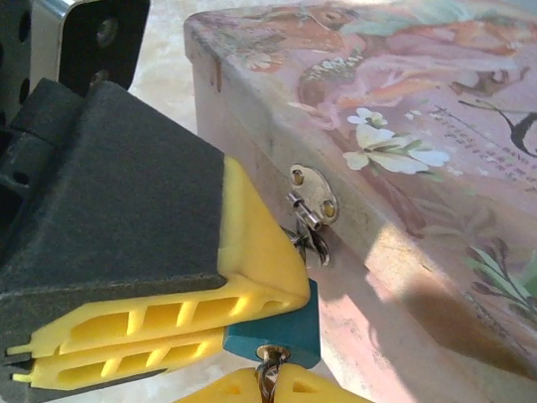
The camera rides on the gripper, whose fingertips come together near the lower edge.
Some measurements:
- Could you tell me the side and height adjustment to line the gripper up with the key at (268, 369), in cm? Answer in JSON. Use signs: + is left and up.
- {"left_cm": -0.1, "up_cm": 0.7}
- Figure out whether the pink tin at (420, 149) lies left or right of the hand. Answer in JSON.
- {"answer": "right"}
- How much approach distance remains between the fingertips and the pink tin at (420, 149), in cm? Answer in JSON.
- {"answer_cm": 5.0}
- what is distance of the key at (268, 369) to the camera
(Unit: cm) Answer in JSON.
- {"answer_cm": 9.0}
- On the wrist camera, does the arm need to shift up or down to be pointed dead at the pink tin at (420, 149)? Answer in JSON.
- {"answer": "up"}
